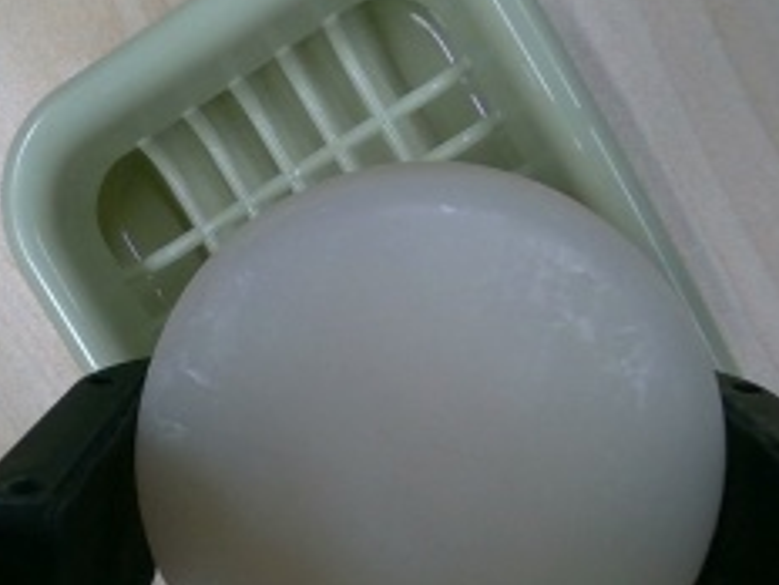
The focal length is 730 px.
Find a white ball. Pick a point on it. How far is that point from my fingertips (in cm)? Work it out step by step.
Where the fingertips would meet: pixel (395, 391), depth ≈ 11.2 cm
White ball: pixel (431, 435), depth ≈ 7.3 cm
Forward = object depth - fingertip depth = 7.3 - 11.2 = -3.9 cm
Right of the fingertips ≈ 0.1 cm
Down from the fingertips ≈ 0.2 cm
Total distance = sqrt(forward^2 + right^2 + down^2) = sqrt((-3.9)^2 + 0.1^2 + 0.2^2) = 3.9 cm
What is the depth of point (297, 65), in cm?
12.2
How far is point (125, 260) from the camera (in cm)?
12.3
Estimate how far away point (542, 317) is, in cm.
7.2
